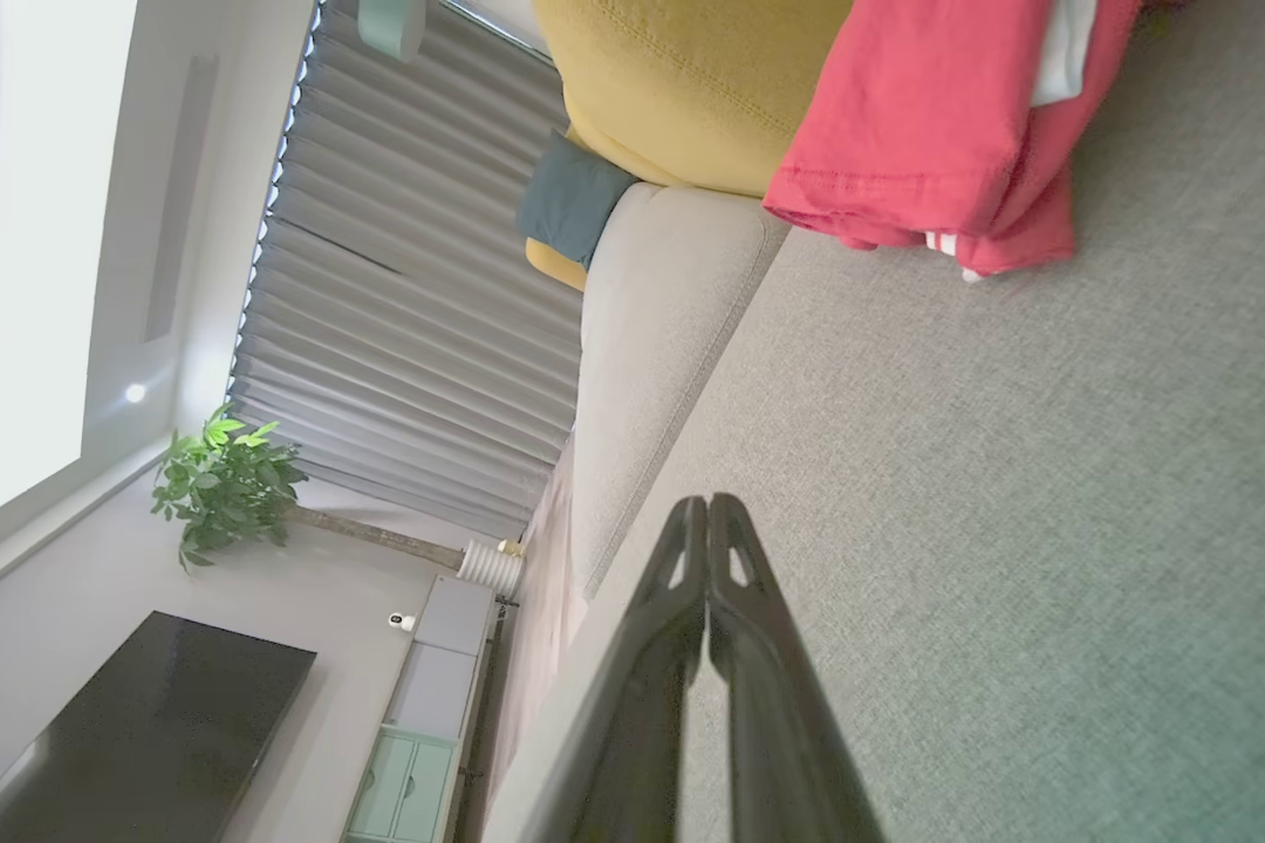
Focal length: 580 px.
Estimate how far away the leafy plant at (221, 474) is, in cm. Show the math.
Real span ≈ 64.2 cm
Edges: (199, 434), (258, 540)
Span in pixels = √((258 − 199)² + (540 − 434)²) = 121 px
Depth = focal length × real span ÷ span in pixels = 580 × 64.2 ÷ 121 = 307.7 cm
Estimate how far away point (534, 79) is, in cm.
309.1
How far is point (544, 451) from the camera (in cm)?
407.8
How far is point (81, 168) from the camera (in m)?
2.193
